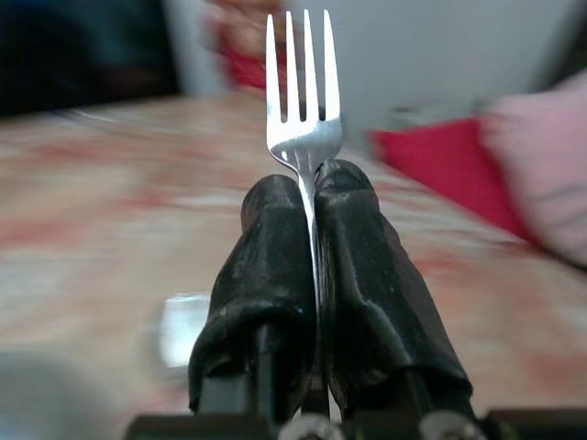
1. How far into the scene is pixel 460,375, counting from the camera?
The depth is 7.1 cm.
2. How much greater is the camera distance to pixel 35,245 than to the silver fork at 306,139?
That's about 24.5 cm.
3. Depth reading at pixel 502,320?
Around 28.1 cm.
4. Could you check which is nearer to the camera, pixel 104,235 or pixel 207,181?
Should be pixel 104,235.
5. For this image, determine the depth of pixel 448,264.
Depth: 34.0 cm.
6. Pixel 97,228 is how far from the camera?
Looks like 38.1 cm.
